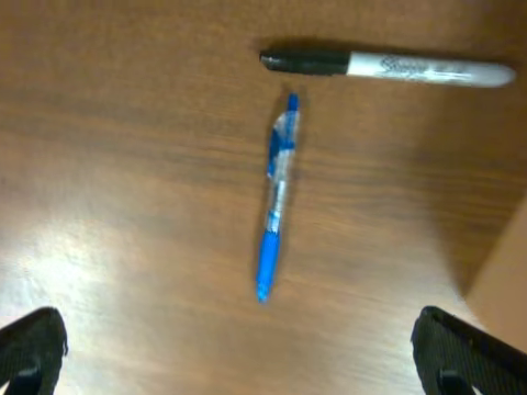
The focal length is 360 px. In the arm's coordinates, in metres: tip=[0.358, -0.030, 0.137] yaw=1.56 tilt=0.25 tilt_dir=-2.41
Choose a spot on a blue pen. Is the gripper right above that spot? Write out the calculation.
Blue pen: pixel (273, 219)
Where the gripper would land: (280, 190)
Offset right in the image ≈ -0.003 m
Offset up in the image ≈ -0.020 m
Image right, in the arm's axes = (cos(yaw), sin(yaw)) = (cos(1.56), sin(1.56)) = (0.011, 1.000)
Image up, in the arm's axes = (-sin(yaw), cos(yaw)) = (-1.000, 0.011)
Move = offset right × image right + offset up × image up = -0.003 × (0.011, 1.000) + (-0.020) × (-1.000, 0.011) = (0.020, -0.003) m
New position = tip + move = (0.358, -0.030) + (0.020, -0.003) = (0.378, -0.033) m
Length of the move = √(0.020² + (-0.003)²) = 0.02022 m
Lined up (within 0.02 m)? 0.02022 ≥ 0.02, so no
